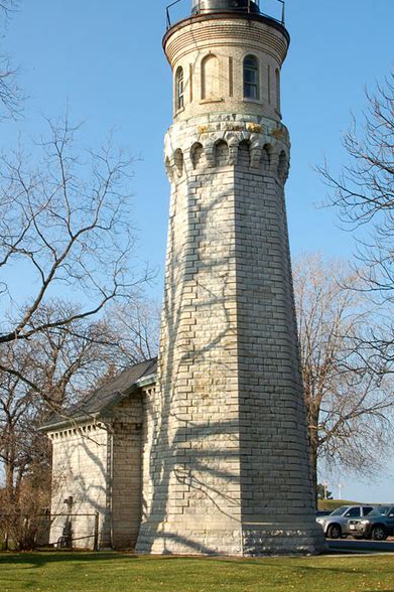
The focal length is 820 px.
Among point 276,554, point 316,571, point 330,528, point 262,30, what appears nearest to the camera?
point 316,571

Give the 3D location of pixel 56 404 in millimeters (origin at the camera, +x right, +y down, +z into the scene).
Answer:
(-3548, 2743, 20919)

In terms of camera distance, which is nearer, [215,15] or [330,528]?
[215,15]

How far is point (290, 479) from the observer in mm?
21809

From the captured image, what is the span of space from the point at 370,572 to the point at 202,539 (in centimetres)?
504

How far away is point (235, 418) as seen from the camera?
21.5 meters

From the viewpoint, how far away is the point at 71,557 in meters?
21.4

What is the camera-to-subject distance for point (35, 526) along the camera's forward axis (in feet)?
81.2

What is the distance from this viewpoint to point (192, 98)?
24524 millimetres

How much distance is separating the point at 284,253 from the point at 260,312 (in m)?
2.30

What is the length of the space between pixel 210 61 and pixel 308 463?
1205 centimetres

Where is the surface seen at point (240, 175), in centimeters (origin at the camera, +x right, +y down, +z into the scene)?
(123, -343, 2342)

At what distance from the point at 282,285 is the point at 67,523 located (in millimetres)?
11338

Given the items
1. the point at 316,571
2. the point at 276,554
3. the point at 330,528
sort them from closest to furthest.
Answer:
the point at 316,571 → the point at 276,554 → the point at 330,528

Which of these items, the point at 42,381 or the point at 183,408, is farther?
the point at 42,381

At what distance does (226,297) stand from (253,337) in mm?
1317

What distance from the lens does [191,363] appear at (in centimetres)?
2227

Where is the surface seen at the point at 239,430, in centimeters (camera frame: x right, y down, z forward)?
(109, 348, 2140)

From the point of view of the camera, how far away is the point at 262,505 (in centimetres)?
2127

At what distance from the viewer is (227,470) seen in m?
21.2

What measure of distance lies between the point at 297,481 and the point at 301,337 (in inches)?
670

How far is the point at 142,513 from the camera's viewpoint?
25.8m

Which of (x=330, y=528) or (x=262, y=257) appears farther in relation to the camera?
(x=330, y=528)
